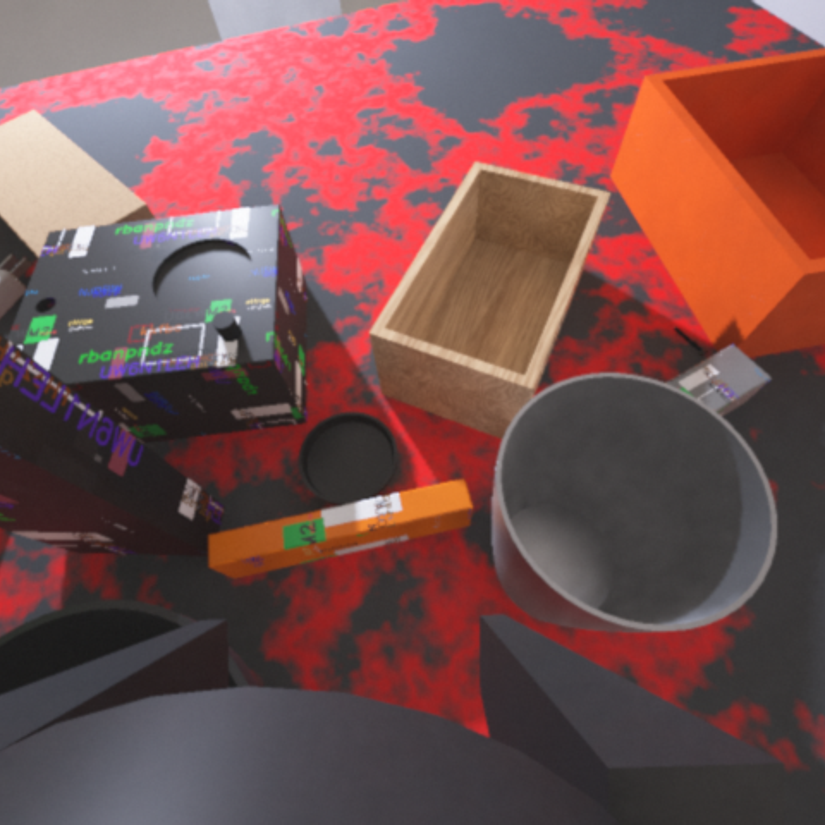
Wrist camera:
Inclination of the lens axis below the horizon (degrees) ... 61 degrees
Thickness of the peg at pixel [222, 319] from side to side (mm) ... 11mm
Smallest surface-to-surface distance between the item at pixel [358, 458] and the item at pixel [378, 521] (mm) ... 8mm
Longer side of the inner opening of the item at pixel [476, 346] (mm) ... 139mm
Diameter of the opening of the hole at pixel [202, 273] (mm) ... 55mm
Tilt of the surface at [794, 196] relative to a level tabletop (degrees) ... 0 degrees
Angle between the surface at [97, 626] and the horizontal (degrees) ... 77 degrees
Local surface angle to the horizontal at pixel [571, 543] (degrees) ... 0 degrees
